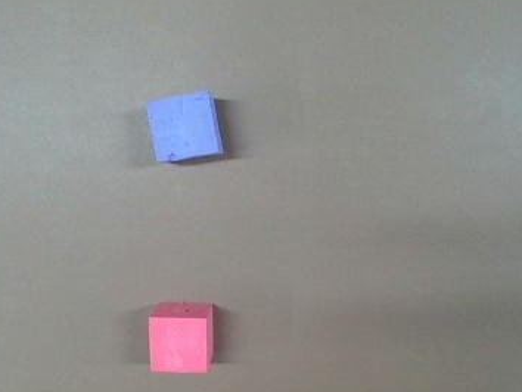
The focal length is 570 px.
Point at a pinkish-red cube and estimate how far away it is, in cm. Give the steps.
Location: (182, 339)
Endpoints: (181, 302), (181, 373)
Size in pixels = 373 − 302 = 71 px
True size ≈ 7.6 cm
Distance = focal length × true size / size in pixels = 570 × 7.6 / 71 = 61.0 cm
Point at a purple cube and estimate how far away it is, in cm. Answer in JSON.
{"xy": [185, 128], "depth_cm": 54.5}
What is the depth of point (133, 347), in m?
0.65
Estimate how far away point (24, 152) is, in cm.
60.9
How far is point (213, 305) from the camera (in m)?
0.63
